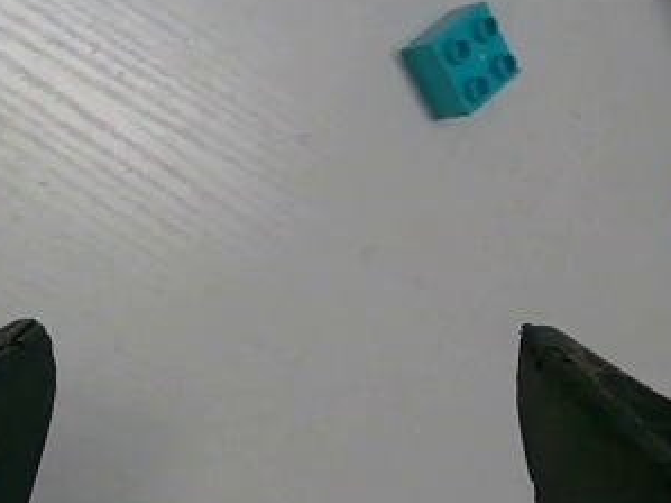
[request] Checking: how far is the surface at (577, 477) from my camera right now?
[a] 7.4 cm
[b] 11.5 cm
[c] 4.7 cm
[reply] b
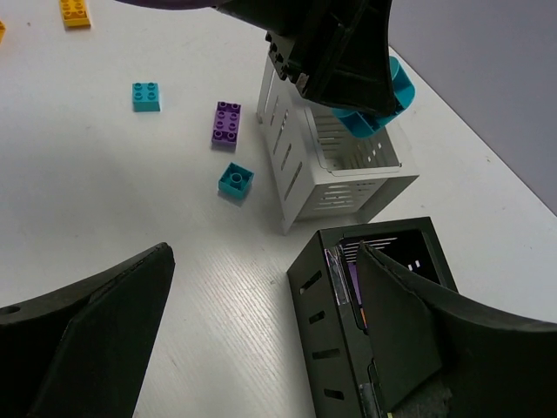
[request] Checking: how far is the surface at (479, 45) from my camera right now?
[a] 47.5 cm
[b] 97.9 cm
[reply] a
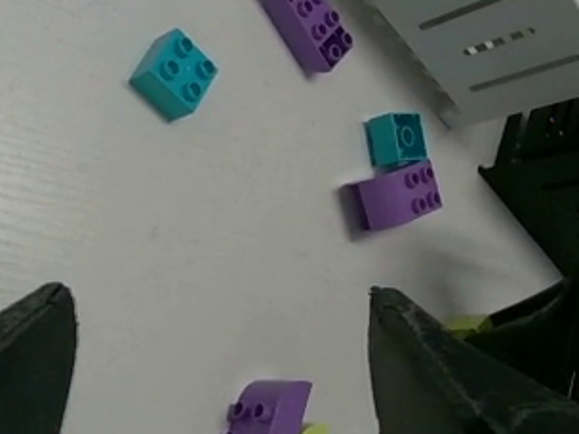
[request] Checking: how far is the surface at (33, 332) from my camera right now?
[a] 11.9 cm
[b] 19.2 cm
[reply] a
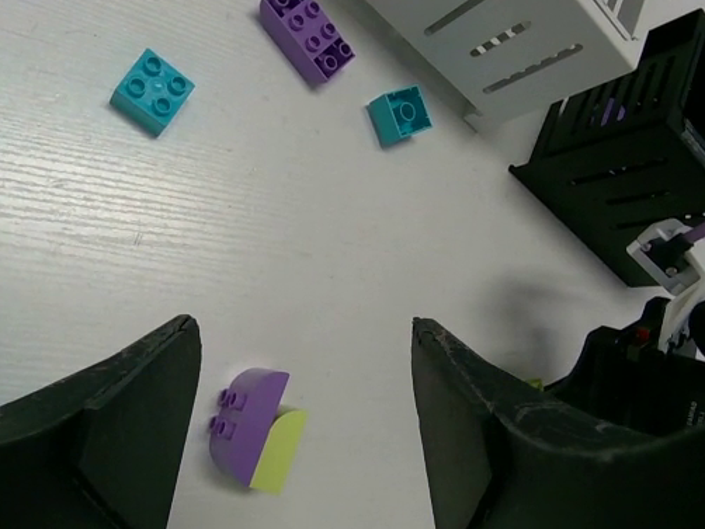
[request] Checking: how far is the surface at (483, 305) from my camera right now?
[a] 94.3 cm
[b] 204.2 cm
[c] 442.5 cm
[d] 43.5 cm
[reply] d
